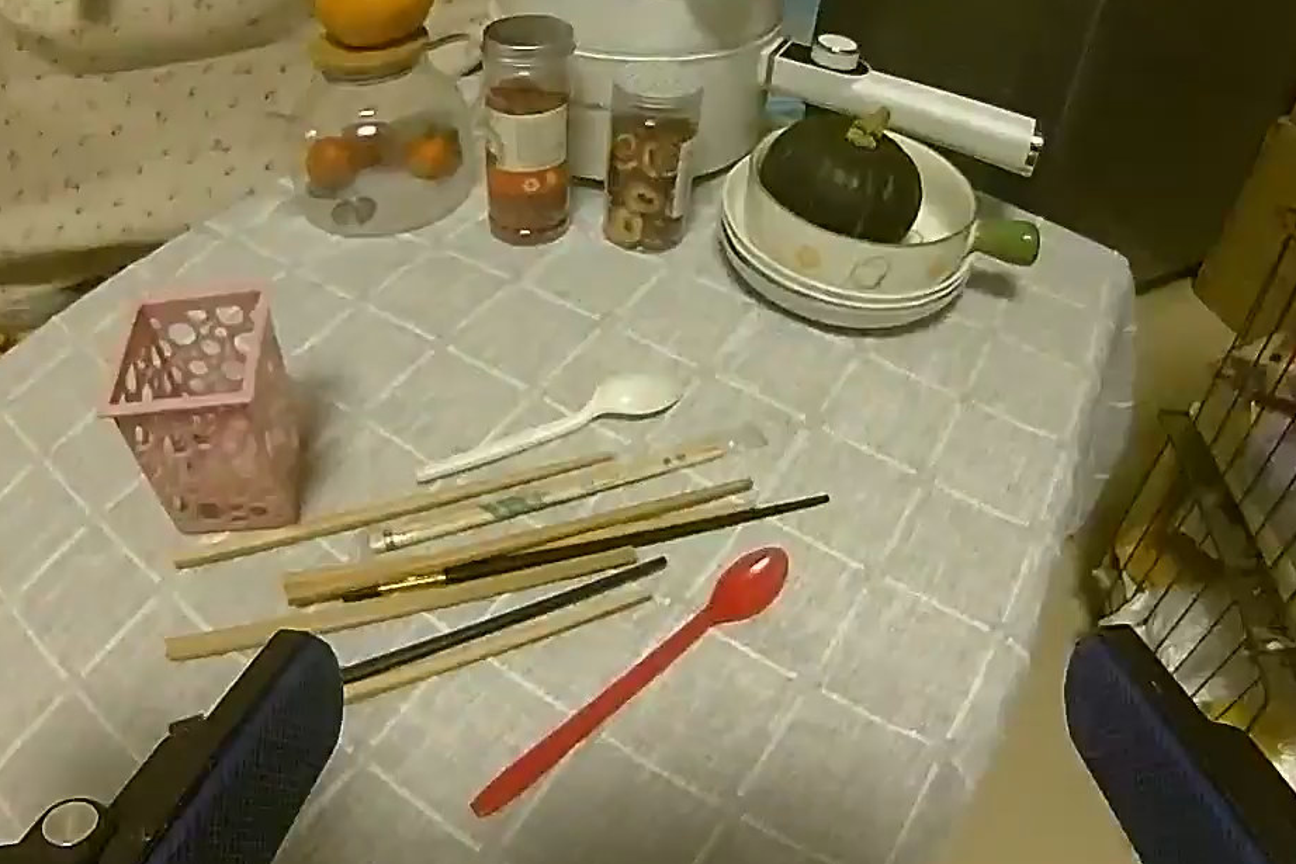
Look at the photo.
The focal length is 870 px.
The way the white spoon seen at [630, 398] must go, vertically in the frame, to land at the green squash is up.
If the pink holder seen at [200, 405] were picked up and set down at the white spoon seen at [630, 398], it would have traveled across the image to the right.
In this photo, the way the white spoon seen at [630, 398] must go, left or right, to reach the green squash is right.
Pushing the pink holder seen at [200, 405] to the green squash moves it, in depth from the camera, farther
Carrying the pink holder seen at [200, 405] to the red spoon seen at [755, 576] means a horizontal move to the right in the frame.
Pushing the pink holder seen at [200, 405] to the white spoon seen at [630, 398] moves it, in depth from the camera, farther
